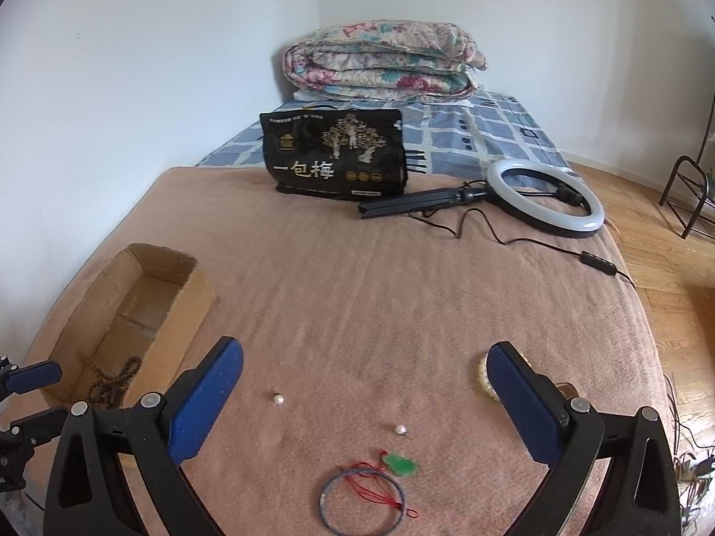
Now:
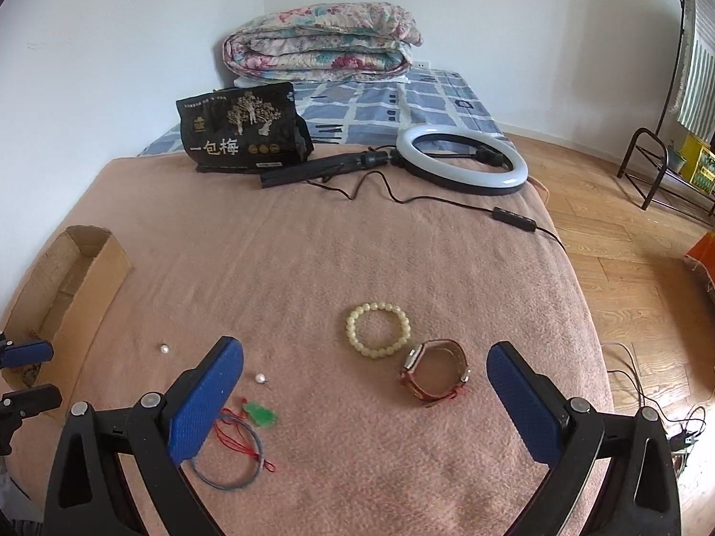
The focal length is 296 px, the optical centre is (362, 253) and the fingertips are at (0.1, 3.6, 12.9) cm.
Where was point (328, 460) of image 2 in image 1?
[468, 500]
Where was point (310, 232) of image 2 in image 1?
[425, 272]
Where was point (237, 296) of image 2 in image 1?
[360, 341]
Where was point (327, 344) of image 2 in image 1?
[462, 391]
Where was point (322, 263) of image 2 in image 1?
[444, 307]
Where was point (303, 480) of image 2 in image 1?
[442, 520]
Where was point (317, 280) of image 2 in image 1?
[443, 326]
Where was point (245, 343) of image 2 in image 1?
[375, 392]
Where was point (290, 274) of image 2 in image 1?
[414, 319]
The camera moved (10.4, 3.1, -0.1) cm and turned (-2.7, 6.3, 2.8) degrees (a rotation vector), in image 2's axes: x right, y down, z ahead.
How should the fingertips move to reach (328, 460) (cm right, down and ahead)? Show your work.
In image 1: (468, 500)
Lens distortion: too large to triangulate
Depth by eye ≈ 18.8 cm
Right of the camera ≈ -2.6 cm
Down from the camera ≈ 16.2 cm
From the fingertips = (right, down, depth) − fingertips = (-2.6, 16.2, 18.8) − (0.1, 3.6, 12.9) = (-2.7, 12.6, 5.9) cm
Between the fingers? no
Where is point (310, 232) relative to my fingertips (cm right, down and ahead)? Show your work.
In image 1: (425, 272)
Lens distortion: small
Corrected for the turn = (425, 272) rotated by (2.7, -6.3, -2.8) degrees = (392, 256)
Parallax in x = 392 − 310 = 82 px
Pixels from centre = 392 − 362 = 30 px
Depth = (focal length × move right − pixels from centre × move ahead) / parallax = (296 × 10.4 − 30 × (-0.1)) / 82 = (3078.4 − (-3)) / 82 = 3081.4 / 82 = 37.6 cm
Right of the camera = (x − centre x) × depth / focal length = (310 − 362) × 37.6 / 296 = -6.6 cm
Down from the camera = (y − centre y) × depth / focal length = (232 − 253) × 37.6 / 296 = -2.7 cm
From the fingertips = (right, down, depth) − fingertips = (-6.6, -2.7, 37.6) − (0.1, 3.6, 12.9) = (-6.7, -6.3, 24.7) cm
Between the fingers? no
